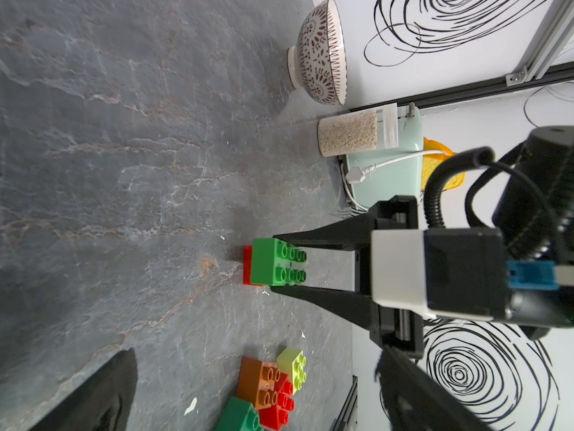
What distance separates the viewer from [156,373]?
0.137 m

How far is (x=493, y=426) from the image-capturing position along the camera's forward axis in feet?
2.106

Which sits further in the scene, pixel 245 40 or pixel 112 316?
pixel 245 40

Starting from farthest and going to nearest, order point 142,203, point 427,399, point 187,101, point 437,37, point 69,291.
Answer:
1. point 437,37
2. point 187,101
3. point 142,203
4. point 69,291
5. point 427,399

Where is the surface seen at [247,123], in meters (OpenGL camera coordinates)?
(-0.038, 0.079, -0.237)

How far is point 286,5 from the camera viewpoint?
0.338 m

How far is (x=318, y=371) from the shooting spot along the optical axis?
16.85 inches

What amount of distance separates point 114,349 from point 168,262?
0.047m

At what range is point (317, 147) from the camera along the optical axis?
1.518 feet

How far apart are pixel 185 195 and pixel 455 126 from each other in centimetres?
82.3

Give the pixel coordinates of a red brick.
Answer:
(248, 265)

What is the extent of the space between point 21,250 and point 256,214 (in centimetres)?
17.9

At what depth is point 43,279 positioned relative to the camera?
0.090 metres

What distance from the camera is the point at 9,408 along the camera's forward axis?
0.080 m

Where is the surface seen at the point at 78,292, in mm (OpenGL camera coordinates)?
(-88, -30, -101)

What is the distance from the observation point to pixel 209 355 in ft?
0.589

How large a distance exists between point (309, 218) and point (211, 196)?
0.769 ft
